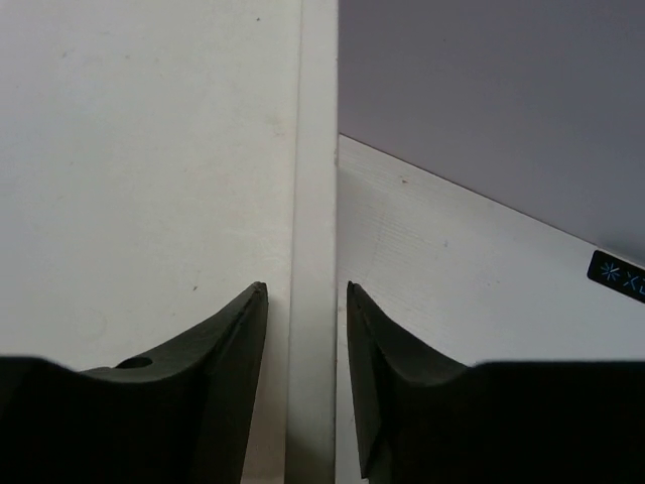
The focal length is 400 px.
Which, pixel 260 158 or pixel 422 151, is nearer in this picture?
pixel 260 158

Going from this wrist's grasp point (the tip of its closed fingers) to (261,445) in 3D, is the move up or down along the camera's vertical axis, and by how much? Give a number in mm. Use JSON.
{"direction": "down", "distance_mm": 54}

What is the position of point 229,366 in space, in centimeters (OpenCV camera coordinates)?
(-2.1, 2.7, 9.0)

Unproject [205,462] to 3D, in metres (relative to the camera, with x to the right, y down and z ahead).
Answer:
(-0.023, 0.041, 0.075)

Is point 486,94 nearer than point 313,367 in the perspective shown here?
No

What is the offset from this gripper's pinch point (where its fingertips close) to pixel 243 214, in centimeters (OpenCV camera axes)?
(-2.8, -3.1, 2.1)

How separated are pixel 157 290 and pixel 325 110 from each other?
0.101m

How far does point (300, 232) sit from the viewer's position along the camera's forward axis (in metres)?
0.148

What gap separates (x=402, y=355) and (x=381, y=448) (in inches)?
0.76

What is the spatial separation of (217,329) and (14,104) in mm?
176

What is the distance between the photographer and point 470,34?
257 millimetres

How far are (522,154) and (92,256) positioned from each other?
329 mm

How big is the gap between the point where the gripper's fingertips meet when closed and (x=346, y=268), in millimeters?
257

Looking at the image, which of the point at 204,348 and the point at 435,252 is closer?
the point at 204,348

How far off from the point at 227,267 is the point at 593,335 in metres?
0.380

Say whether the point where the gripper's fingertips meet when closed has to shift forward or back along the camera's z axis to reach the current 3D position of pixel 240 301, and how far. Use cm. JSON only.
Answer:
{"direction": "back", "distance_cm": 2.8}

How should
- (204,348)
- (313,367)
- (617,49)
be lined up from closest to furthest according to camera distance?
(204,348) → (313,367) → (617,49)

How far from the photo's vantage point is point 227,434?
90 millimetres

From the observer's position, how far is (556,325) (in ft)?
1.259

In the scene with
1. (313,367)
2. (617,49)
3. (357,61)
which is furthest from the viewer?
(357,61)

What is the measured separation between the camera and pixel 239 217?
0.557ft

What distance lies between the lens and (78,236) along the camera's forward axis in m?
0.172

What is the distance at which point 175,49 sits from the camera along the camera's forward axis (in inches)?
7.52

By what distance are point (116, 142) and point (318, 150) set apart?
98 millimetres

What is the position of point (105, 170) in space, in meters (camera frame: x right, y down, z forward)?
(-0.099, -0.035, 0.178)

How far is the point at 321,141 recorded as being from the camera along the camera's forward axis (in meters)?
0.155

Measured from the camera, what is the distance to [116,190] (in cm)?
17.6
